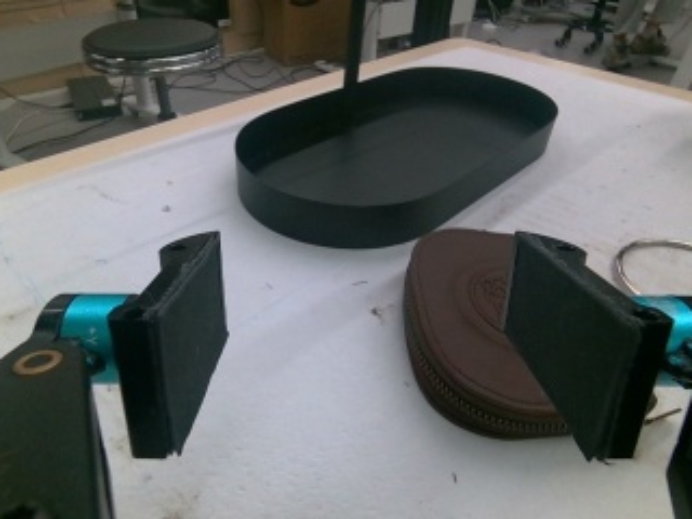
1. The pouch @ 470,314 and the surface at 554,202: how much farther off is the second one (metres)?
~0.13 m
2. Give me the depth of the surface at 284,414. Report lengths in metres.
~0.19 m
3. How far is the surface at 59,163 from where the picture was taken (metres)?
~0.33 m
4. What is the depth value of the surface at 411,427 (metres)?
~0.19 m
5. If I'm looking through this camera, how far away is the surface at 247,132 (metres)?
~0.33 m
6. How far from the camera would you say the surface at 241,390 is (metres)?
~0.20 m
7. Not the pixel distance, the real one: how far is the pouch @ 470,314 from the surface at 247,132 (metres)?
~0.21 m
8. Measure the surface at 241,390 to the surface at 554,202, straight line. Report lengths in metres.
~0.25 m
